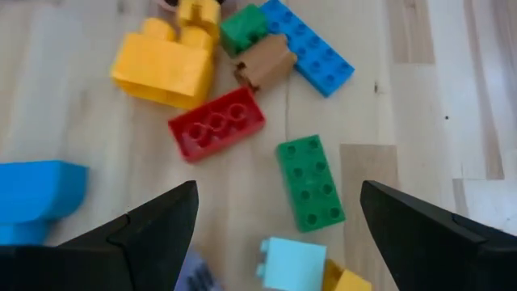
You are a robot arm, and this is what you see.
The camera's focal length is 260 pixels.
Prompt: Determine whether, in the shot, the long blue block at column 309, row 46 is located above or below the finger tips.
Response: Above

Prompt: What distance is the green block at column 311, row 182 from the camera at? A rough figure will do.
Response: Roughly 18 centimetres

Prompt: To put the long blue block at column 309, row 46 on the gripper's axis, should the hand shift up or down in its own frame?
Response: Up

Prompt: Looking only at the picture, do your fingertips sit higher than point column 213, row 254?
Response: Yes

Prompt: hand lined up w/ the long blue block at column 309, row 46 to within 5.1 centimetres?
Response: No

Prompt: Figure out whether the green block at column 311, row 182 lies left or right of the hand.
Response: Right

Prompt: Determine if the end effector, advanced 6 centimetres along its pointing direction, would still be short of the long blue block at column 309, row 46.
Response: Yes

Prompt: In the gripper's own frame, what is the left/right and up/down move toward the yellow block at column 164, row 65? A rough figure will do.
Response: Left 8 centimetres; up 5 centimetres

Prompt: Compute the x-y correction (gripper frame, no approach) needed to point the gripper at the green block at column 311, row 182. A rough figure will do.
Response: Right 3 centimetres; down 3 centimetres

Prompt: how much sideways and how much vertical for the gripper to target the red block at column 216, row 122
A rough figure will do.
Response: Left 4 centimetres; up 1 centimetre

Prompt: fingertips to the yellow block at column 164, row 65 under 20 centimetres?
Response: Yes

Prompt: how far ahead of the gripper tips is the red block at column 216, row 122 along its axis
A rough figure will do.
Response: Roughly 9 centimetres

